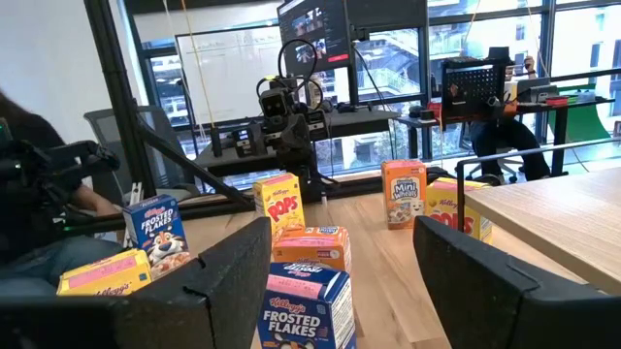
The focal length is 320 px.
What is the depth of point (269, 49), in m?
3.184
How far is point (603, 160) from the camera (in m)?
3.287
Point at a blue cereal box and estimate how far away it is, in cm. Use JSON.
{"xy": [151, 216], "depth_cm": 50.6}
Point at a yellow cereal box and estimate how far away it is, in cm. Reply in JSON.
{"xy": [117, 274], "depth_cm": 30.0}
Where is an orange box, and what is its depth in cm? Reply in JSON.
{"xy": [404, 173], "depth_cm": 55.4}
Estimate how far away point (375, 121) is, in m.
1.179
